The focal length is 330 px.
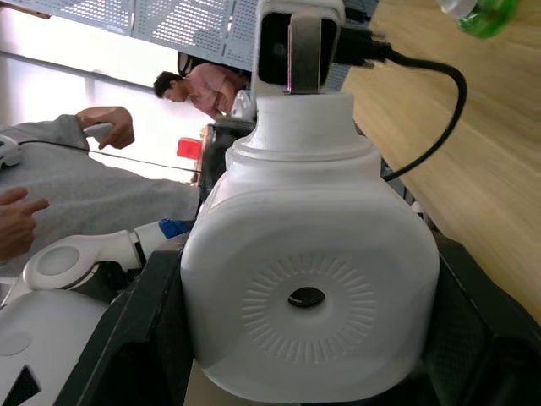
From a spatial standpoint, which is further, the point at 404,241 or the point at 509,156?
the point at 509,156

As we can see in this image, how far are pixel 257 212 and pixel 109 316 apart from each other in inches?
1.33

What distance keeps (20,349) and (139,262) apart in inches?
5.90

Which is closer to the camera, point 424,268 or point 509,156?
point 424,268

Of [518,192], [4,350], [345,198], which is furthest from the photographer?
[518,192]

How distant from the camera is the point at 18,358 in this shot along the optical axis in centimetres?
20.6

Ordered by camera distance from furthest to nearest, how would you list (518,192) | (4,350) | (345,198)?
(518,192)
(4,350)
(345,198)

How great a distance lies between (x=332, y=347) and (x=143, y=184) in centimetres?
82.4

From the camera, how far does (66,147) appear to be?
0.842 m

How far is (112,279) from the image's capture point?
341 millimetres

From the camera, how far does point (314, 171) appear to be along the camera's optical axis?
0.068m

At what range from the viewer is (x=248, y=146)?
0.076 metres

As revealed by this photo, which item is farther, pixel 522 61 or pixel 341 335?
pixel 522 61

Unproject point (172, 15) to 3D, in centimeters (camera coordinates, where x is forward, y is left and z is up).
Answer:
(137.6, 41.4, 78.0)

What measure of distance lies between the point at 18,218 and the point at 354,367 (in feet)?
2.171

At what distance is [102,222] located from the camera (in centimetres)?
74.3

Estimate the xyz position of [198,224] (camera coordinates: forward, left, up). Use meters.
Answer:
(0.070, 0.015, -0.005)

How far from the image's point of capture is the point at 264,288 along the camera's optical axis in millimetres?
71

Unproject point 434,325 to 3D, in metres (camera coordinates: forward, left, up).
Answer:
(0.074, -0.037, -0.028)

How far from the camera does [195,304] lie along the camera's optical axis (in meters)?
0.071

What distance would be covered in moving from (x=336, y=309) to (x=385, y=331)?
0.012 metres

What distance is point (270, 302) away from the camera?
0.241 ft

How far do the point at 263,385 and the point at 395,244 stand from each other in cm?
4.7
